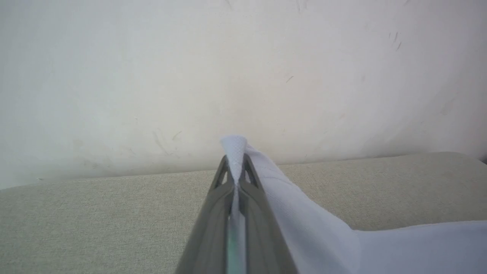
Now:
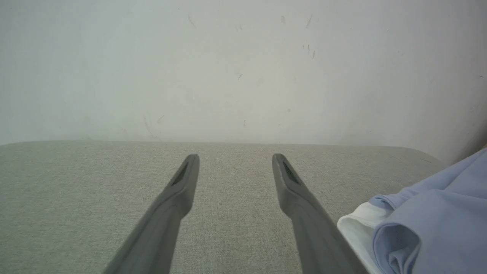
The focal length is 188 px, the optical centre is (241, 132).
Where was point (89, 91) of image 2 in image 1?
[85, 101]
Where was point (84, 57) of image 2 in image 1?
[69, 57]
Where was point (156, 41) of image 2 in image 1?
[179, 32]
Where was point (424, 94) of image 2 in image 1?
out of view
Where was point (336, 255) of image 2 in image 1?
on the gripper
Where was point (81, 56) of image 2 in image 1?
[64, 56]
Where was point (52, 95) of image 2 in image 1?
[36, 106]
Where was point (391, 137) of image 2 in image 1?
[451, 144]
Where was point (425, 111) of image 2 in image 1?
out of view
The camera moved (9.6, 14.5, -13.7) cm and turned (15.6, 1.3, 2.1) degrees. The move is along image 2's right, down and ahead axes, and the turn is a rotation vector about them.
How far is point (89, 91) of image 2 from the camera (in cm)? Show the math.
Match in image 1: (85, 101)
Lens distortion: small
Without the rotation = (85, 101) rotated by (-15.6, -1.3, -2.1) degrees = (78, 158)
Shift in y = 158 - 91 = 67 px
Pixels from centre = 158 - 132 = 26 px
Depth = (focal length * move down - pixels from centre * move ahead) / shift = (188 * 14.5 - 26 * (-13.7)) / 67 = (2726 - (-356.2)) / 67 = 3082.2 / 67 = 46.0 cm
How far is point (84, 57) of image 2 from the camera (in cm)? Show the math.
Match in image 1: (69, 57)
Lens distortion: too large to triangulate
Estimated depth: about 41.4 cm
